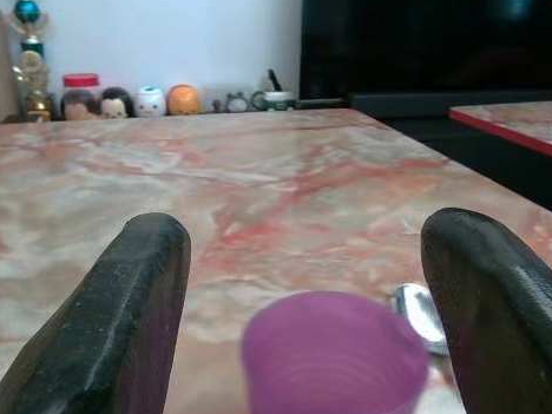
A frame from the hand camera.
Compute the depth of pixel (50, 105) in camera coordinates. About 54 inches.
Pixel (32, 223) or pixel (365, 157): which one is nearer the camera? Pixel (32, 223).
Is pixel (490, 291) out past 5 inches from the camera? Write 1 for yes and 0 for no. 0
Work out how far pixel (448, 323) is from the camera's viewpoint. About 4 inches.
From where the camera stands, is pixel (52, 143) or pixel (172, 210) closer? Pixel (172, 210).
